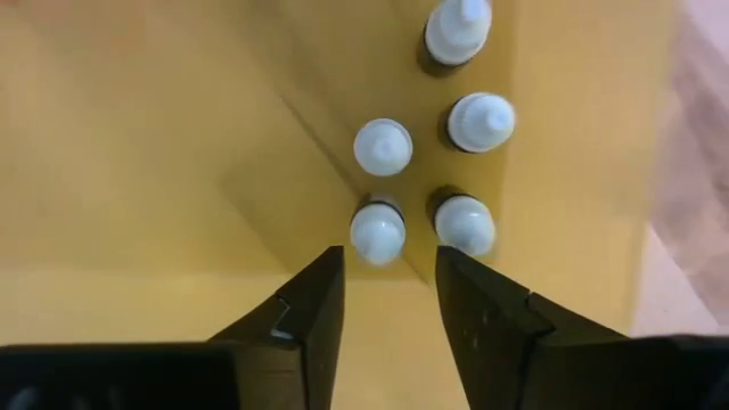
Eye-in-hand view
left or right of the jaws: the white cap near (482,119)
right
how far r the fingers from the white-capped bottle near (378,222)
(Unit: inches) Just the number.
0.6
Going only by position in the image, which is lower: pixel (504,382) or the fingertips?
pixel (504,382)
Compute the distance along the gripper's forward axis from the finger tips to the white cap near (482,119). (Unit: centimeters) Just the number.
0.6
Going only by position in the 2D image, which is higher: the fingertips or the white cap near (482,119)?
the white cap near (482,119)
